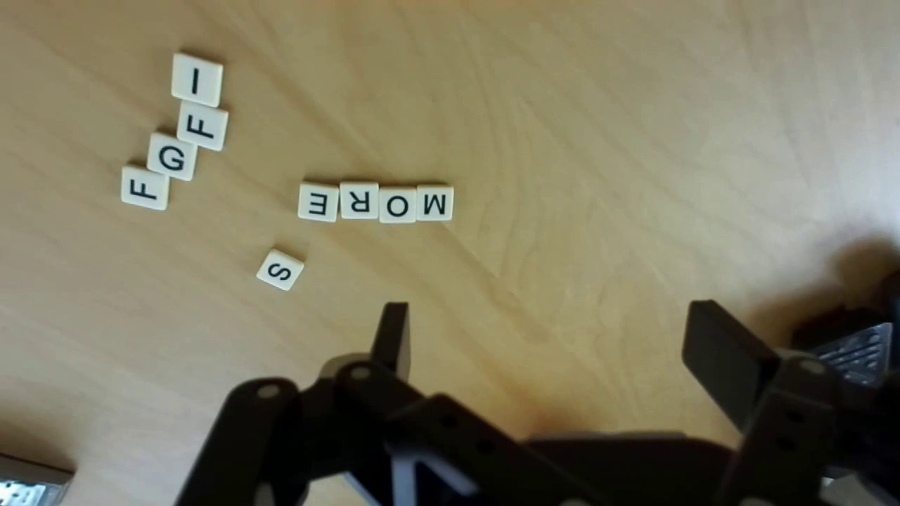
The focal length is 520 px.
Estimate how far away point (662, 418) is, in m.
0.378
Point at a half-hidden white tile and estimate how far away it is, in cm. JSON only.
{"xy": [145, 185], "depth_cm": 24.0}
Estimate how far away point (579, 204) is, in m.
0.279
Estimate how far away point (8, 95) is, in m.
0.216
